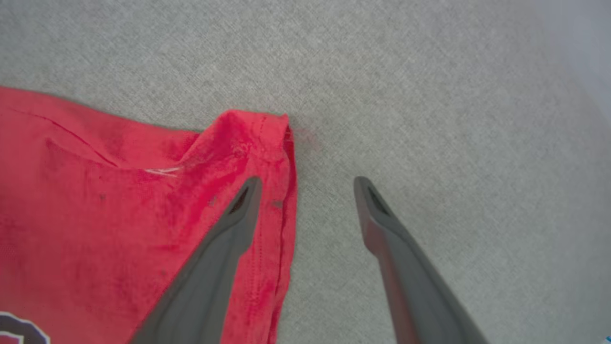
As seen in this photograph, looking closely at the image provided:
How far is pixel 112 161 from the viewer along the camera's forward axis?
12.9cm

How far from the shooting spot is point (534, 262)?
0.186 meters

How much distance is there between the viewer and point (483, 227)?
0.172m

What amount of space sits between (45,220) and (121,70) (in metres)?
0.102

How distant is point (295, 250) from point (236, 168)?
0.224 feet

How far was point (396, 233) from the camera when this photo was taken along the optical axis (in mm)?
76

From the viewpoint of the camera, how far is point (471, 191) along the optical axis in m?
0.166

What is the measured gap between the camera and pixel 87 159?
130 mm

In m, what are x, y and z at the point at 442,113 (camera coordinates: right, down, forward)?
(0.094, -0.038, 0.156)

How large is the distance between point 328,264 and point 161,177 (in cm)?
12.1

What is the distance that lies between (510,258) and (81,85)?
1.068 ft

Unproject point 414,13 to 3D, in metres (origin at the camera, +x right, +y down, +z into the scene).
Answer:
(0.071, -0.101, 0.146)

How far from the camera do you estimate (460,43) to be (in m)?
0.153

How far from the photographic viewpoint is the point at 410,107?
0.152 meters

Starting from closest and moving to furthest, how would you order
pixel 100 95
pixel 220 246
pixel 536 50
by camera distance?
1. pixel 220 246
2. pixel 100 95
3. pixel 536 50

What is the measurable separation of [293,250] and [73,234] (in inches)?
5.38

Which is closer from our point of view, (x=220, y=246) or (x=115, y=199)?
(x=220, y=246)

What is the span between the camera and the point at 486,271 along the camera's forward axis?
179 millimetres

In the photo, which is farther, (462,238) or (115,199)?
(462,238)

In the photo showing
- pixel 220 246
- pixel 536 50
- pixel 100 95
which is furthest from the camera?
pixel 536 50

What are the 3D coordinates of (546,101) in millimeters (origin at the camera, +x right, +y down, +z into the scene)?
(188, -53, 170)

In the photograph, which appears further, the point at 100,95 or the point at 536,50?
the point at 536,50

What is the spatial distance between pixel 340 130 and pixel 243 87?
65 mm
